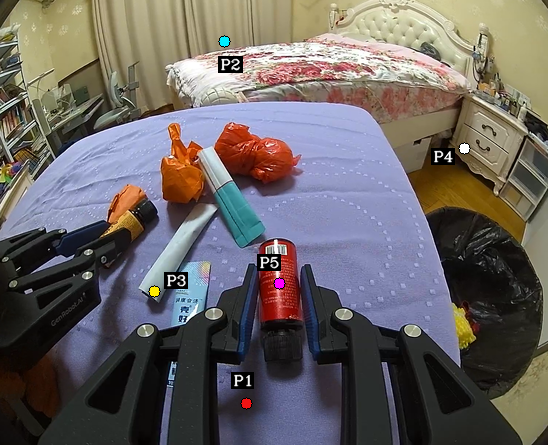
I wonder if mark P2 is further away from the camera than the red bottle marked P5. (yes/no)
yes

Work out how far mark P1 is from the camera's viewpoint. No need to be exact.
That's 89 millimeters.

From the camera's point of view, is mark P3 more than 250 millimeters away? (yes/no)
no

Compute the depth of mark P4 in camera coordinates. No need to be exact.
That's 1123 millimeters.

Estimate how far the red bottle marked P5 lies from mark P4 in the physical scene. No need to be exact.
My estimate is 1780 millimeters.

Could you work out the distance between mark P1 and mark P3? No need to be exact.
Around 87 millimeters, point to point.

